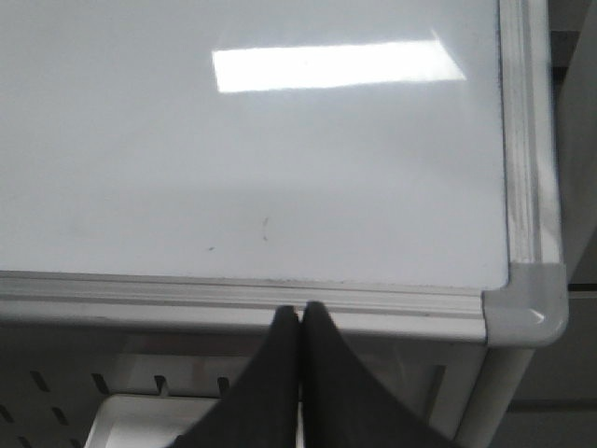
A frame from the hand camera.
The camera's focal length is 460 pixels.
1. Let me check the distance from pixel <200, 136> to pixel <404, 203>.
[A] 0.195 m
[B] 0.091 m
B
2. How distant is pixel <479, 278> from pixel <520, 262>?
0.017 m.
3. distance camera pixel <200, 136>
[A] 0.086 m
[B] 0.057 m
[C] 0.129 m
[D] 0.195 m
D
4. What's the camera's distance to pixel <423, 273>?
[A] 0.073 m
[B] 0.115 m
[C] 0.182 m
[D] 0.288 m
C
5. Estimate the distance that separates pixel <357, 160> and pixel <116, 314>.
[A] 0.114 m
[B] 0.240 m
A
